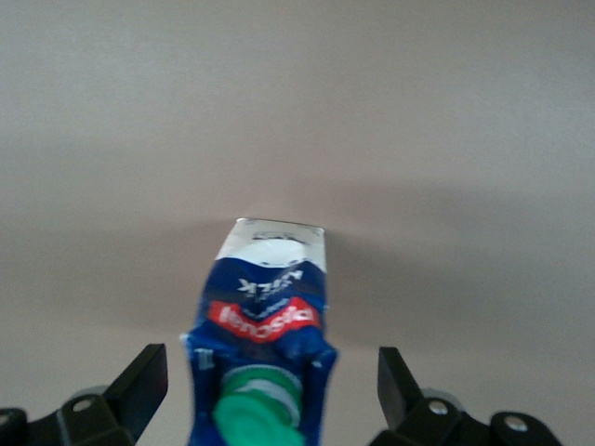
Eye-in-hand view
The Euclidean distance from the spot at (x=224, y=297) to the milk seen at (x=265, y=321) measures 1 inch.
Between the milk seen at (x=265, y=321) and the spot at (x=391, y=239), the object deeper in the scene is the spot at (x=391, y=239).
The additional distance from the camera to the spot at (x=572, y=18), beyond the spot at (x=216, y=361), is 5 inches.
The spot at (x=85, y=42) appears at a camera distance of 11 inches.
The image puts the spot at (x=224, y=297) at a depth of 7 inches.
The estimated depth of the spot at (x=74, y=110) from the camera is 11 inches.
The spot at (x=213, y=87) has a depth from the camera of 11 inches.
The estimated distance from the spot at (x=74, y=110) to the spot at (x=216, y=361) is 10 inches.
